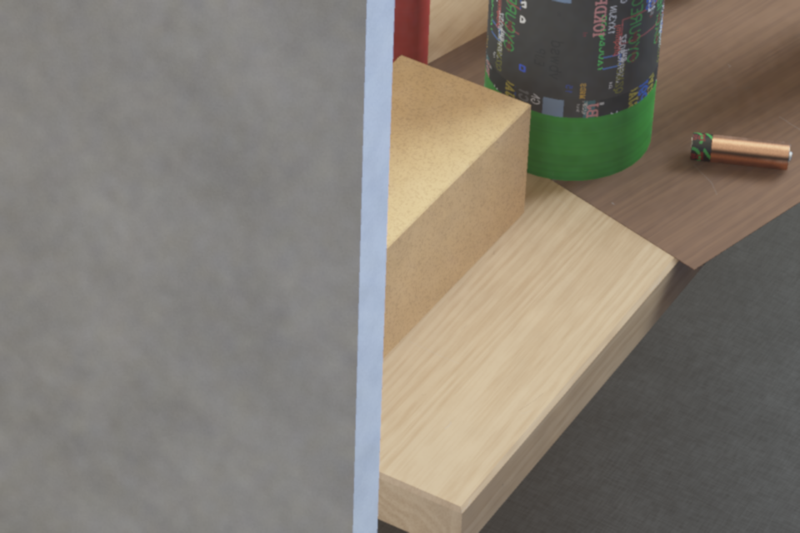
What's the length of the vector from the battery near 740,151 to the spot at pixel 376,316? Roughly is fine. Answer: 0.4 metres.
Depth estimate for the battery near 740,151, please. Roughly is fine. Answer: 1.7 metres.
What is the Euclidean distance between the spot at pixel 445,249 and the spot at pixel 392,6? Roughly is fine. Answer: 0.4 metres.
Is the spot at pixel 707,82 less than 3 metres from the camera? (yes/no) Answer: Yes.
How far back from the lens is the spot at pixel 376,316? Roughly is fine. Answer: 1.3 metres.
